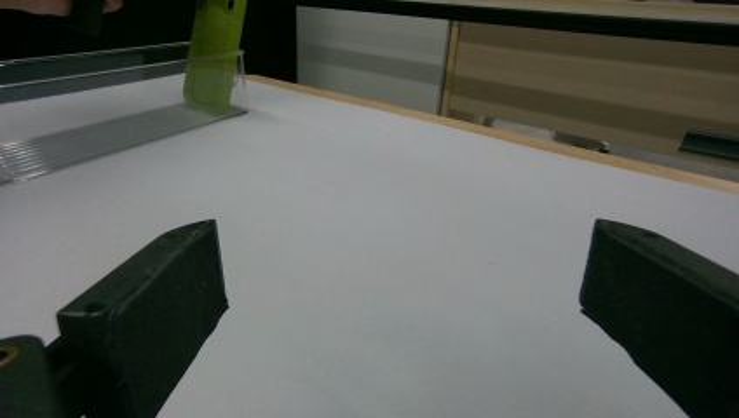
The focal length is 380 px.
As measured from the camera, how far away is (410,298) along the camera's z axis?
0.695ft

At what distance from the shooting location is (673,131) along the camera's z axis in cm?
119.6

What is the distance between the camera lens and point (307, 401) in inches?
6.28

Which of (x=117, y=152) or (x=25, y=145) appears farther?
(x=117, y=152)

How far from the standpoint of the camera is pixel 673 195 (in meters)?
0.323

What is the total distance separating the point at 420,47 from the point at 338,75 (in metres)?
0.439

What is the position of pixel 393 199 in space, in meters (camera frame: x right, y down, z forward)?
(0.019, -0.007, 0.304)

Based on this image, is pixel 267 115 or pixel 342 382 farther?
pixel 267 115

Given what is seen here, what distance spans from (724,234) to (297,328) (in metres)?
0.309

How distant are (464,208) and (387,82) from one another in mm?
1441

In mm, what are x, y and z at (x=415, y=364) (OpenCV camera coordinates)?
(22, 73, 176)

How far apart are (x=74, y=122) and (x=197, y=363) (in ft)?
0.925

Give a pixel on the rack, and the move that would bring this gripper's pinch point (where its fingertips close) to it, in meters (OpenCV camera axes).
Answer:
(107, 133), offset (-0.256, -0.078, 0.243)

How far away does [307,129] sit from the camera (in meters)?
0.434

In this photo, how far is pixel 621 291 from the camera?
0.263ft

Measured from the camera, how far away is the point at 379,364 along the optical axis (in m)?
0.176

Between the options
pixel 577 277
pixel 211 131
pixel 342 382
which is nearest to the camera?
pixel 342 382

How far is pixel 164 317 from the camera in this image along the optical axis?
2.69 inches
